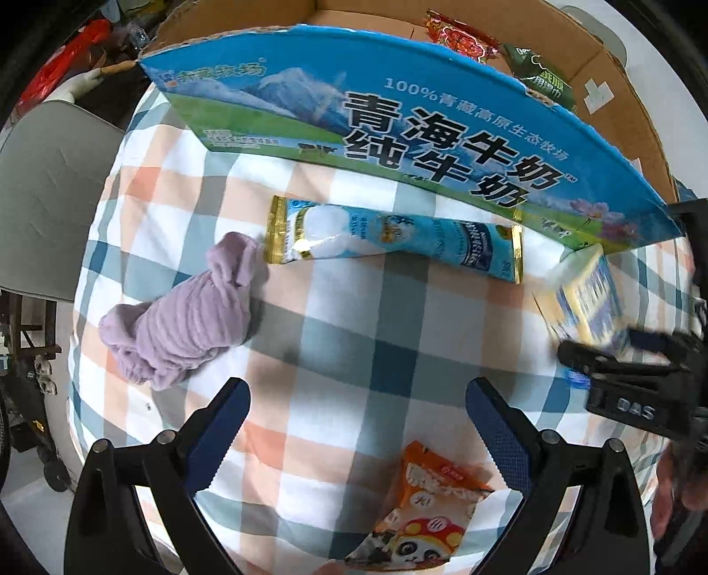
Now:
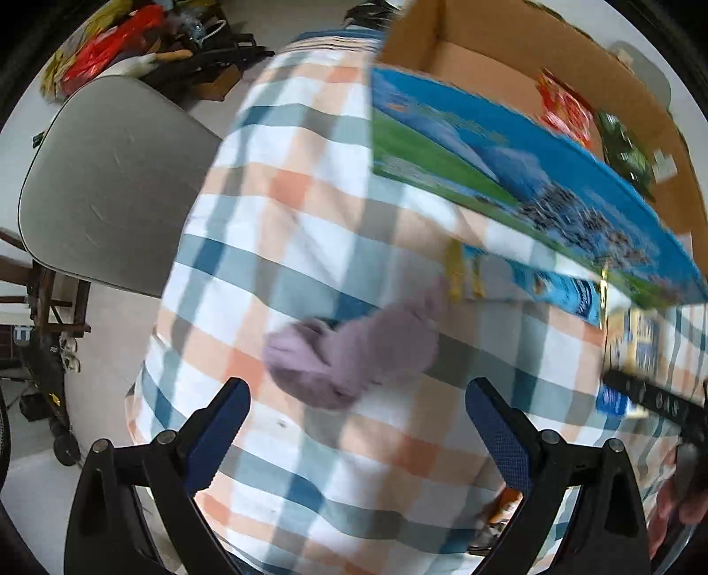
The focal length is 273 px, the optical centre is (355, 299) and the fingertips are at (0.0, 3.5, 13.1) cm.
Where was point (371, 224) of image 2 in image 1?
[205, 200]
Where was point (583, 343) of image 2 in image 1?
[489, 304]
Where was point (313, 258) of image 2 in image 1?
[155, 243]
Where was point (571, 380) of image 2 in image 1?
[475, 353]
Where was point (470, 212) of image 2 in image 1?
[311, 166]
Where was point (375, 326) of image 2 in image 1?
[171, 297]
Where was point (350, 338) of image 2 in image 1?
[152, 312]
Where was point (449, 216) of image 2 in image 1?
[284, 174]
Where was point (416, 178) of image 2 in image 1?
[240, 143]
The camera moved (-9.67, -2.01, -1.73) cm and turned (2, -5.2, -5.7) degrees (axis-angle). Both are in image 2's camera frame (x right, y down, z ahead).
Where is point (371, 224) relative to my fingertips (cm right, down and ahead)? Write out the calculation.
In image 1: (205, 200)
Lens distortion: too large to triangulate
Estimated depth ≈ 19.1 cm
Right of the camera ≈ 1.2 cm
Down from the camera ≈ -5.4 cm
Offset = (right, down, depth) − fingertips = (1.2, -5.4, 19.1) − (0.0, 3.5, 13.1) = (1.2, -8.9, 6.0) cm
Between the fingers? no
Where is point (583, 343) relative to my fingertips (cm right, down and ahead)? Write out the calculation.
In image 1: (489, 304)
Lens distortion: too large to triangulate
Estimated depth ≈ 17.3 cm
Right of the camera ≈ 19.8 cm
Down from the camera ≈ 3.8 cm
Offset = (right, down, depth) − fingertips = (19.8, 3.8, 17.3) − (0.0, 3.5, 13.1) = (19.8, 0.3, 4.2) cm
Between the fingers? no
